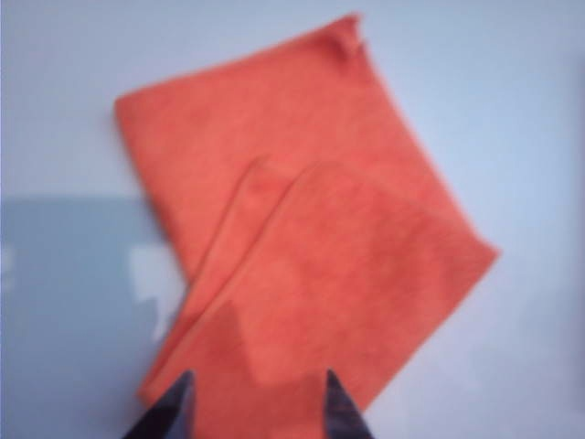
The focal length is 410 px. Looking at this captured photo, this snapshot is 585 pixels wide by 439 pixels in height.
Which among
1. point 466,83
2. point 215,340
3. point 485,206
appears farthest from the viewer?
point 466,83

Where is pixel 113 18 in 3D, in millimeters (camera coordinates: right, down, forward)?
(-115, -125, 258)

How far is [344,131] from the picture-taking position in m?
0.24

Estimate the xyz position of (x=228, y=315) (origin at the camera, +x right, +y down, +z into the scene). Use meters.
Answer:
(-0.035, 0.046, 0.202)

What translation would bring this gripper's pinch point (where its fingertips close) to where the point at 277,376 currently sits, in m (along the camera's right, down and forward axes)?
(-0.001, 0.035, 0.099)

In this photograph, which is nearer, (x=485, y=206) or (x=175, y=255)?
(x=175, y=255)

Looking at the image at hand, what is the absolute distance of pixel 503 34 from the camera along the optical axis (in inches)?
11.23

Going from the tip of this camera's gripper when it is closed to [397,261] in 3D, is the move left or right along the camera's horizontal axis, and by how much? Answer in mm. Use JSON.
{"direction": "right", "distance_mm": 59}

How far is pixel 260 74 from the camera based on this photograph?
24.3cm

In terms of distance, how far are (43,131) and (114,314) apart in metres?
0.11

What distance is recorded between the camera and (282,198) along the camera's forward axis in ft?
0.72

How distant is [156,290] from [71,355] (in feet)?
0.16

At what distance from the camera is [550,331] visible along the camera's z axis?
0.755 ft

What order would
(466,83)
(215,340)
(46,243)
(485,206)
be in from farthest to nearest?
(466,83)
(485,206)
(46,243)
(215,340)

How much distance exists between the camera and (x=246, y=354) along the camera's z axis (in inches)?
7.68

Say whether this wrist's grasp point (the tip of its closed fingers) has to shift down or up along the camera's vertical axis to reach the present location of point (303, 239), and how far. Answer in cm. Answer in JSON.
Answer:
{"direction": "up", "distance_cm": 2.8}

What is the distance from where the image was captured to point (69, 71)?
0.801 feet

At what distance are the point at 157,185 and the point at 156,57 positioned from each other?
86 millimetres

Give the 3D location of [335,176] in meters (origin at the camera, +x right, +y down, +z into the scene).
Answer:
(0.019, -0.024, 0.222)

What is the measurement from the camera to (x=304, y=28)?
0.27m

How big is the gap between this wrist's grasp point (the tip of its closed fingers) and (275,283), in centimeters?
11.3

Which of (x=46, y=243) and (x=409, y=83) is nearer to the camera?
(x=46, y=243)

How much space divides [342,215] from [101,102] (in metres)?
0.15

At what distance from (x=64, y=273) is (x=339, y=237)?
14.2 centimetres

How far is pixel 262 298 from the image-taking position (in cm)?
20.5

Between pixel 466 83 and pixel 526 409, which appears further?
pixel 466 83

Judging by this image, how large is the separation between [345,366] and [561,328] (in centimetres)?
12.7
